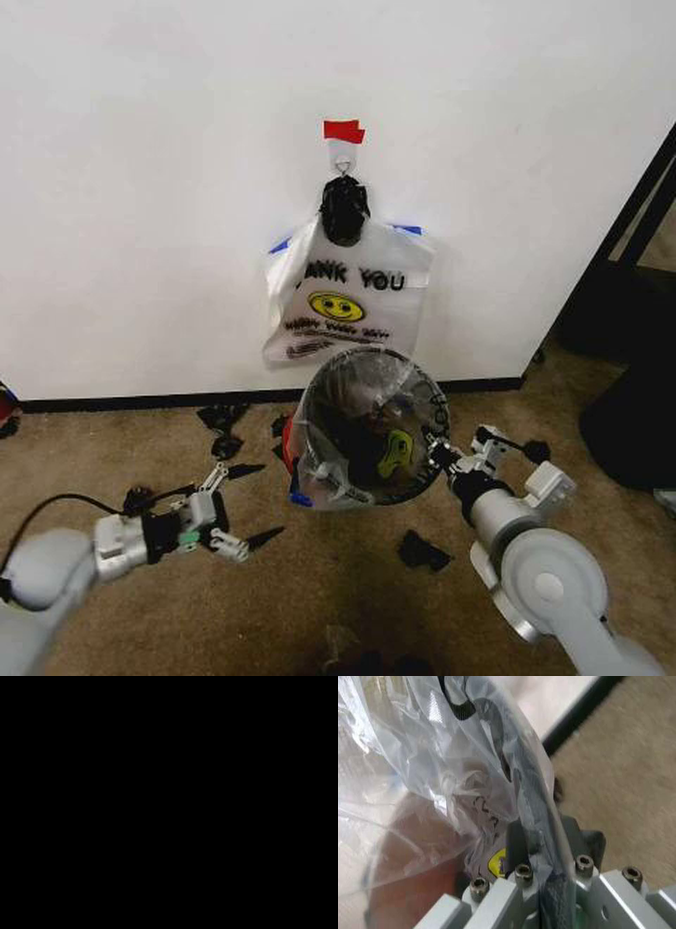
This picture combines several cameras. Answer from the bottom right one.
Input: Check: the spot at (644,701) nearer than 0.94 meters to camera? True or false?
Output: true
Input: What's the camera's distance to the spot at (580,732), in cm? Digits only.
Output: 49.2
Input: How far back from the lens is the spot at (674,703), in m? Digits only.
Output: 0.375
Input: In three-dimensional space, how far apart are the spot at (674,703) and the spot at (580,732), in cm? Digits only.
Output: 17.2
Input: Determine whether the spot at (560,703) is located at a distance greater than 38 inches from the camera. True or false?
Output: false
